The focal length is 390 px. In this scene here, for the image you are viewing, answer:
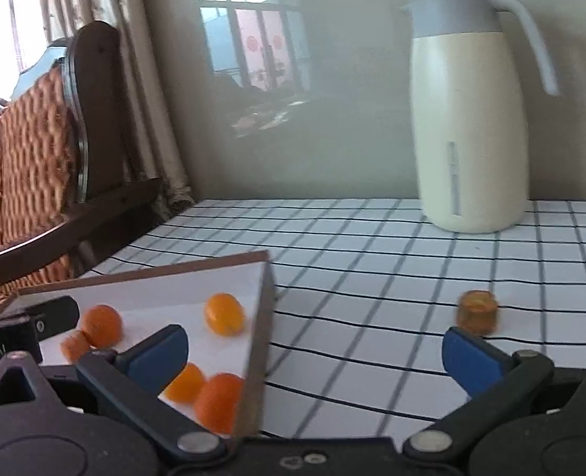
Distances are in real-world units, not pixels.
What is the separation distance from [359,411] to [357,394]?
0.016 metres

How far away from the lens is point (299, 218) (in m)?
0.544

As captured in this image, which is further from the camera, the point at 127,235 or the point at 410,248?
the point at 127,235

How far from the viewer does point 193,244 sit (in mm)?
541

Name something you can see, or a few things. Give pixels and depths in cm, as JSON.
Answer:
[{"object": "checked tablecloth", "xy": [432, 248], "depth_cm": 39.5}]

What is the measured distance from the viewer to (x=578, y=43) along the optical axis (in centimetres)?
35.1

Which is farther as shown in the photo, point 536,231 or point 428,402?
point 536,231

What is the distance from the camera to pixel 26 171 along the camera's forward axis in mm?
733

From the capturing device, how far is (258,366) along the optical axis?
0.255 meters

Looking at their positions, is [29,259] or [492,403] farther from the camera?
[29,259]

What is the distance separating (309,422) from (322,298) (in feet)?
0.468

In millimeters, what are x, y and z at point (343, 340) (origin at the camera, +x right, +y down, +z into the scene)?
(39, 79, 296)

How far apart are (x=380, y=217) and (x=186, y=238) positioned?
281mm

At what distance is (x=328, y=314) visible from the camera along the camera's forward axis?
13.03 inches

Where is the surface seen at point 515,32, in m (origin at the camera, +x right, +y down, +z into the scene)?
(0.273, -0.258, 0.386)

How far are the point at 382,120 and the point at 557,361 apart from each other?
0.414 metres

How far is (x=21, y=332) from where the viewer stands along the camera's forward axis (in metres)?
0.148

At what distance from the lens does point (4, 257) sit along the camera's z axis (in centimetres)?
45.9
